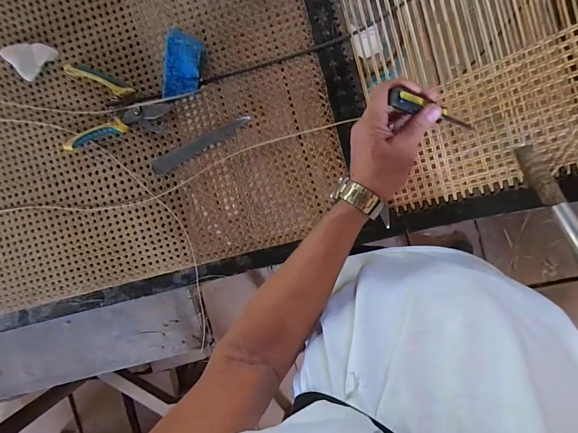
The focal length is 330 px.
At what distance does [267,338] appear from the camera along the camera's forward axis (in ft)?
1.124

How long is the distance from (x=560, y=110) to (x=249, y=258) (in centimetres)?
47.6

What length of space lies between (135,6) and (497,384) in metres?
0.707

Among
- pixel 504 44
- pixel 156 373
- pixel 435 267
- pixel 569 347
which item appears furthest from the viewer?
pixel 156 373

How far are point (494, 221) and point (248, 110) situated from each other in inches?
41.62

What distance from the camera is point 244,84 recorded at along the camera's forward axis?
0.546 m

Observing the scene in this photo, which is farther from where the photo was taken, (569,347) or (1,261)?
(1,261)

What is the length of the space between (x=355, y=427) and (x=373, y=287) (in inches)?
7.51

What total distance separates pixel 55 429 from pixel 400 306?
183.7 cm

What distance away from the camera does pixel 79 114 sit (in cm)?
57.6

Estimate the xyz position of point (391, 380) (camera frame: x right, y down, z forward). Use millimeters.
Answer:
(76, 122, 239)

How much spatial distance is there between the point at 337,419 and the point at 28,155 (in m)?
0.678

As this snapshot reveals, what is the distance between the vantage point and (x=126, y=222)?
575mm

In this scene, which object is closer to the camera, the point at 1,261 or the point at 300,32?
the point at 300,32

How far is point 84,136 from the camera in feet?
1.890

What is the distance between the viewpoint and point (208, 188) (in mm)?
554

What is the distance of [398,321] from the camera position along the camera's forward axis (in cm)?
29.1

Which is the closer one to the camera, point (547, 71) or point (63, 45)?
point (547, 71)

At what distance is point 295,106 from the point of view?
535 mm

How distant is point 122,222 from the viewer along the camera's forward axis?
0.578 meters

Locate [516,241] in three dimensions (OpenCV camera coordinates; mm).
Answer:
(827, 93, 1146)

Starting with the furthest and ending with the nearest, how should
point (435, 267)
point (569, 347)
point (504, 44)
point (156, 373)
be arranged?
point (156, 373) > point (504, 44) > point (435, 267) > point (569, 347)

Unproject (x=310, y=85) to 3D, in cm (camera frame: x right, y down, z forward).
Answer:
(3.6, -21.4, 53.4)
